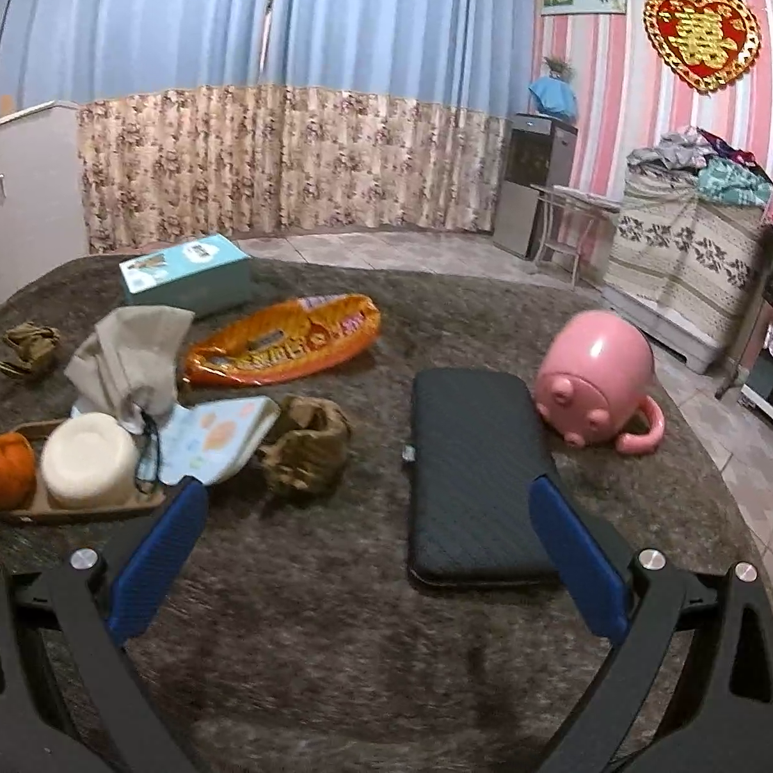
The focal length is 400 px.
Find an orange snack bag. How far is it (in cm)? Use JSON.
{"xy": [295, 338], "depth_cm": 28.9}
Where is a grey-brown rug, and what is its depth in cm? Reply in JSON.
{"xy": [292, 650], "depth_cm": 12.0}
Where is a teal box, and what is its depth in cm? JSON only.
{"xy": [203, 277], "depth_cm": 30.4}
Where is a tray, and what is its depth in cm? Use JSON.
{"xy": [39, 433], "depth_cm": 19.0}
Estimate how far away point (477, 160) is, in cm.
248.7
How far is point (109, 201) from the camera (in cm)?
175.9
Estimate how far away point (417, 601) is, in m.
0.14
